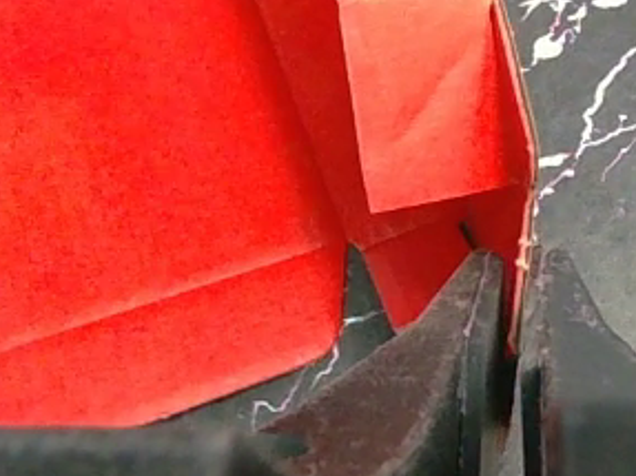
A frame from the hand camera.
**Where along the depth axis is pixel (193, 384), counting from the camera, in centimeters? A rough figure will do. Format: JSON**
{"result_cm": 20}

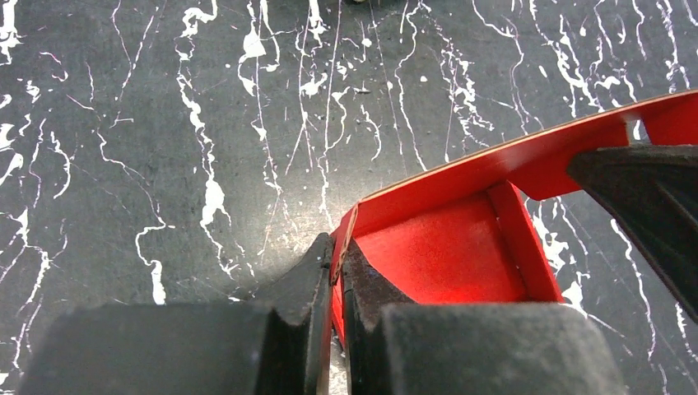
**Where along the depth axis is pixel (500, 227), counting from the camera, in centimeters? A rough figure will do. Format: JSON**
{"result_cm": 23}

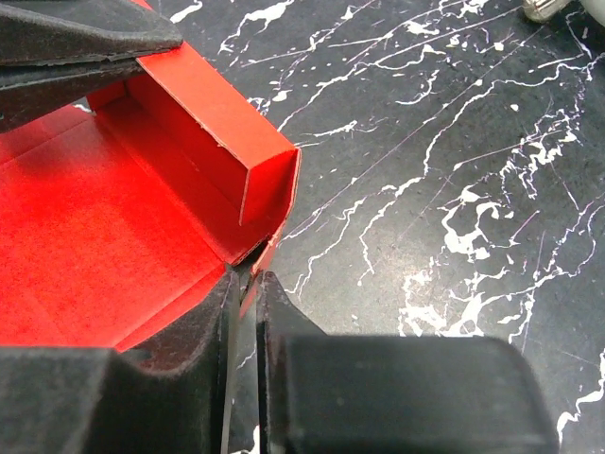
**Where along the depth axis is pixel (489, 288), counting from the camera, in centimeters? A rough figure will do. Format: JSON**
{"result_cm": 22}

